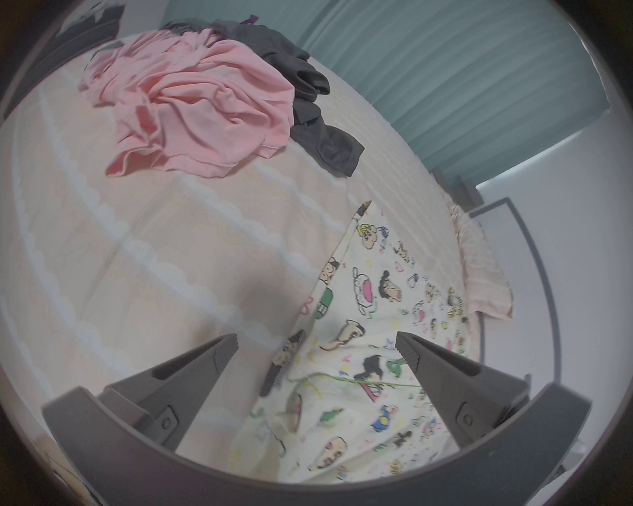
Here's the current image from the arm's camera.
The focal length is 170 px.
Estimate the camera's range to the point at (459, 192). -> 118.5 cm.
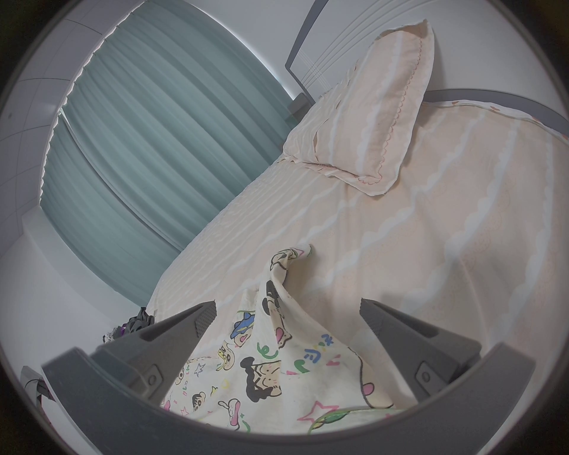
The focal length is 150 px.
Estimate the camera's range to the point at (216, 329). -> 21.3 cm.
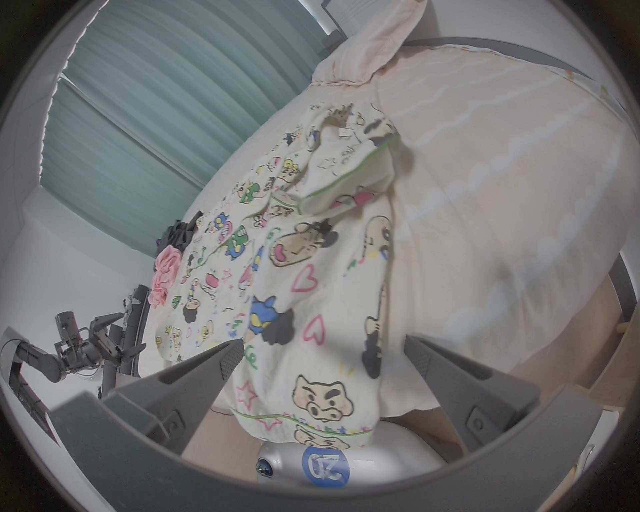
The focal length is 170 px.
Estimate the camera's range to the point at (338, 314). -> 10.6 cm.
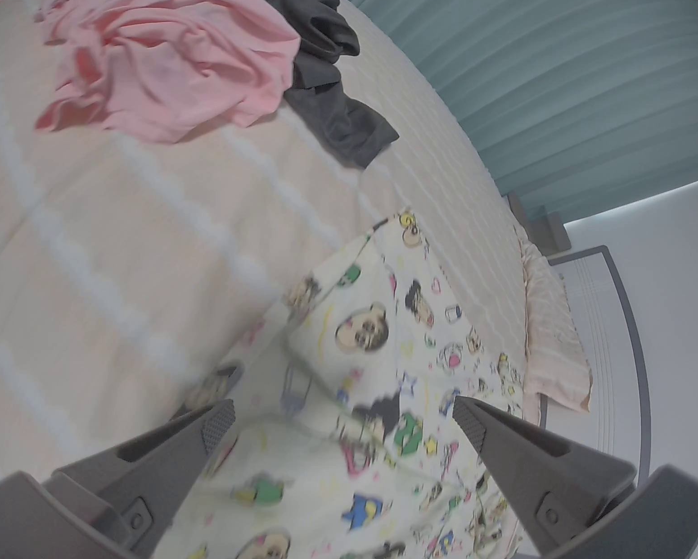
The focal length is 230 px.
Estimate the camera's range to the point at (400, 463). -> 18.7 cm.
